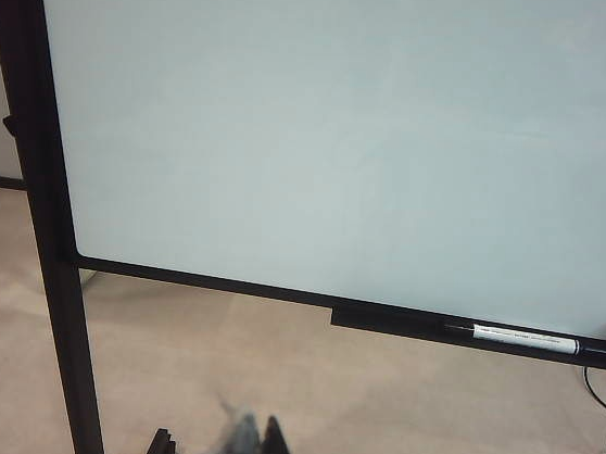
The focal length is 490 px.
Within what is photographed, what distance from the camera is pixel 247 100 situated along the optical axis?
0.460 meters

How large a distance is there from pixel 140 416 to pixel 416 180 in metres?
1.043

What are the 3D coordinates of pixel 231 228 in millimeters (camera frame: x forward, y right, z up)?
(522, -75, -2)

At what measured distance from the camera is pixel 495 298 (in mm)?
515

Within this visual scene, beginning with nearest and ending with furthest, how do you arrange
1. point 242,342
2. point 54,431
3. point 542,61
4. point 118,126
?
point 542,61, point 118,126, point 54,431, point 242,342

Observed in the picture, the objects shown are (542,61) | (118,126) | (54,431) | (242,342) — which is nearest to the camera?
(542,61)

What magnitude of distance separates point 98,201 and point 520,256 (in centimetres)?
43.9

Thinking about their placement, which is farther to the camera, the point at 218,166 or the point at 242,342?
the point at 242,342

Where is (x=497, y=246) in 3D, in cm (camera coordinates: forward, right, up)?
(48.8, 19.3, -1.9)

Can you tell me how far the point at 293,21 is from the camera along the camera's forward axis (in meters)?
0.424

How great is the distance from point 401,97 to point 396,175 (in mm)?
73

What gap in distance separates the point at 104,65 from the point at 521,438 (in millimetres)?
1280

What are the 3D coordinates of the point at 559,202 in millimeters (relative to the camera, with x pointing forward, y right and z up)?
(460, 239, 23)

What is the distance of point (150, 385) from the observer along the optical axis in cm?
131.5

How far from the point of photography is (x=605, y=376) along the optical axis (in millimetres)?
1481

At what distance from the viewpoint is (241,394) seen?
1.307m

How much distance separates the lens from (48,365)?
1.354 metres

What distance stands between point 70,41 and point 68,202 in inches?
6.40

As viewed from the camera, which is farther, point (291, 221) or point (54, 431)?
point (54, 431)

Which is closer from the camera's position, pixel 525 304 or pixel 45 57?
pixel 45 57

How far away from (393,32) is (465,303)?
0.931 feet

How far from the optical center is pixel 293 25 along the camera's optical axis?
425 millimetres

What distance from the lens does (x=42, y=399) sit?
124.8 cm
